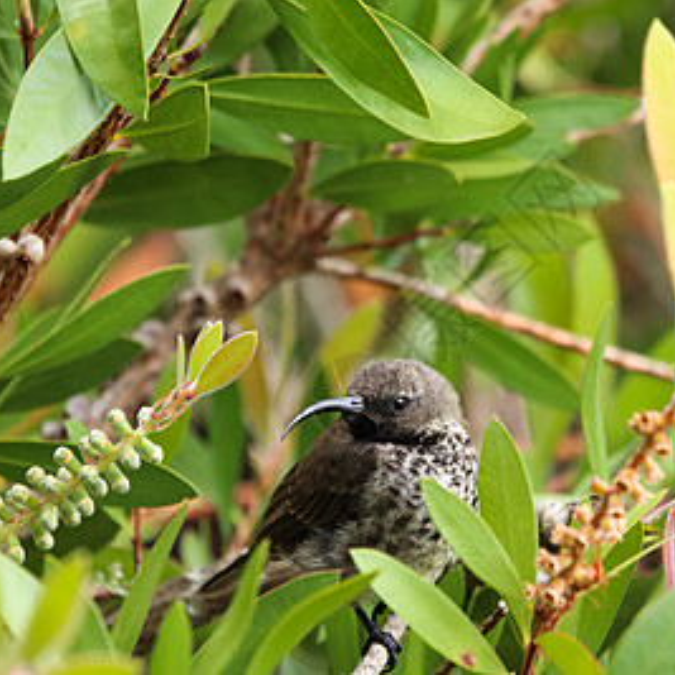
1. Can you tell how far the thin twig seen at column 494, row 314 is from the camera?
From the lens, the thin twig seen at column 494, row 314 is about 701 mm away.
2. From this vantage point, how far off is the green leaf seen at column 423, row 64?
Measured from the camera, the green leaf seen at column 423, row 64 is 498 mm away.
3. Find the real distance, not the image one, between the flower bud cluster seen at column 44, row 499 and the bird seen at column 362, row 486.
The direct distance between the flower bud cluster seen at column 44, row 499 and the bird seen at column 362, row 486 works out to 210 mm.
